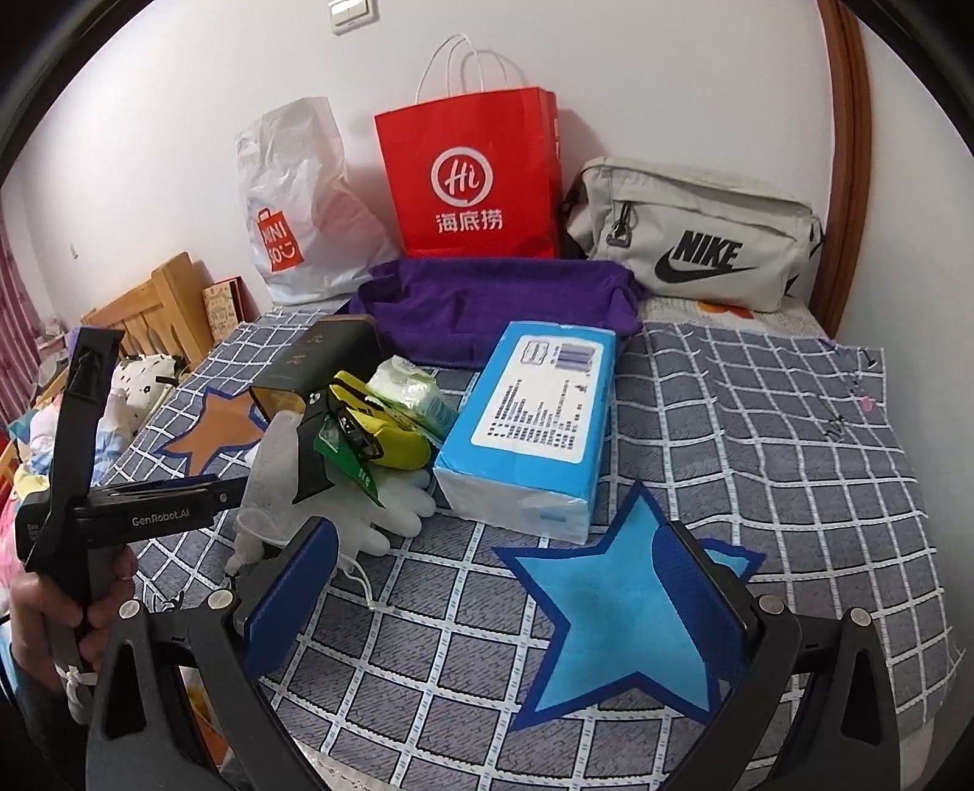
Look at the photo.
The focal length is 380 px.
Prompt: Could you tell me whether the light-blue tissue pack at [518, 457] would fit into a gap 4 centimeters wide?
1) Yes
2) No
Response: 2) No

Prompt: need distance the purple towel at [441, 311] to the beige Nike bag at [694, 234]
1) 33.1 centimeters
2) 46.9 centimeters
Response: 1) 33.1 centimeters

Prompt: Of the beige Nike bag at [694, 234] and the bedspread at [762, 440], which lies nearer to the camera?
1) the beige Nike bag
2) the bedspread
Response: 2) the bedspread

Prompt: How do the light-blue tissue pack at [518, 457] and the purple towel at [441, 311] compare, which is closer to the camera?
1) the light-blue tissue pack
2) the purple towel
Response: 1) the light-blue tissue pack

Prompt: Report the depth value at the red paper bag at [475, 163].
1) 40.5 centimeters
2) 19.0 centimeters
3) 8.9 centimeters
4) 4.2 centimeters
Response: 1) 40.5 centimeters

